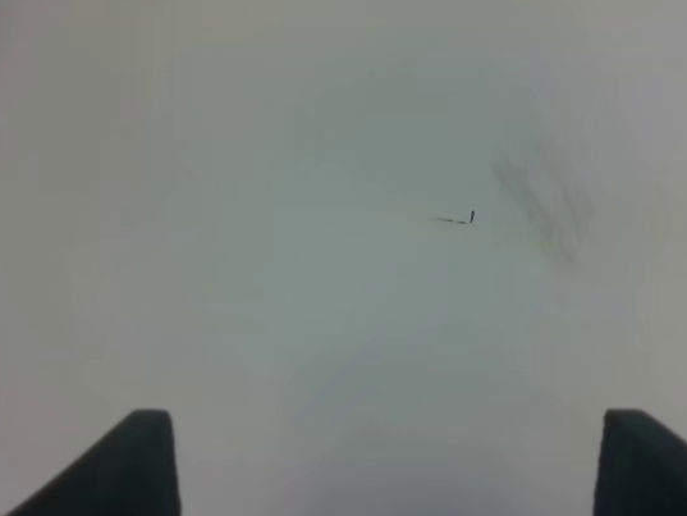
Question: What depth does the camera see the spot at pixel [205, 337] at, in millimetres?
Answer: Estimated at 376 millimetres.

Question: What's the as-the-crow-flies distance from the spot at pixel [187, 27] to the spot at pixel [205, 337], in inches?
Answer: ~7.7 inches

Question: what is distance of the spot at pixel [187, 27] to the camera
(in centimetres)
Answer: That's 46.3 centimetres.

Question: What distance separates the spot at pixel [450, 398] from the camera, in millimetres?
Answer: Somewhere near 360 millimetres.

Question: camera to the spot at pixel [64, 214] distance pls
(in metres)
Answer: Roughly 0.409 metres from the viewpoint.

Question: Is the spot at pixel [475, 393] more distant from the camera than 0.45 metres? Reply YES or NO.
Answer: NO

